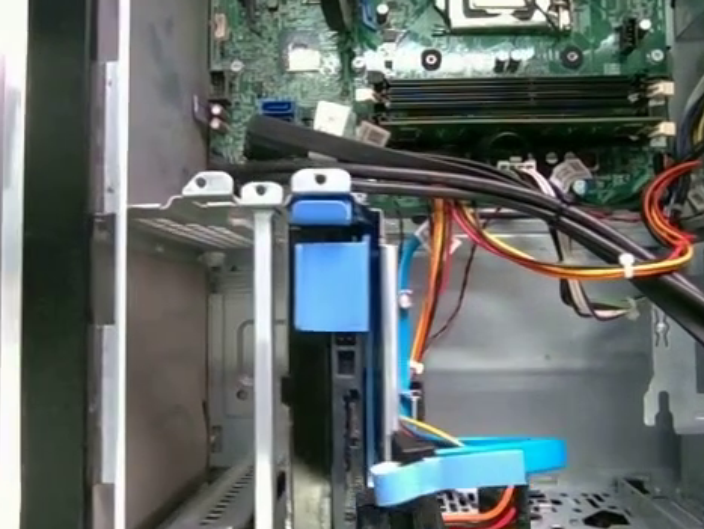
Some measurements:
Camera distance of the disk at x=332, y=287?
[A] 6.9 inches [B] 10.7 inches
[A]
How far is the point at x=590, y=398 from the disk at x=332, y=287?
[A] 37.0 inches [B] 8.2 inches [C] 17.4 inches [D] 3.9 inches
[B]
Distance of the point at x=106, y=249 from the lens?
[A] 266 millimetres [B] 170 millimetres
[B]
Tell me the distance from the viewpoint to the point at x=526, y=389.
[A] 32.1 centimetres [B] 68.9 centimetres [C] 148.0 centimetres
[A]
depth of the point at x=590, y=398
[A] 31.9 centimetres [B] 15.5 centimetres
[A]
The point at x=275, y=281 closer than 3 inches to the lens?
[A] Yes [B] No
[B]
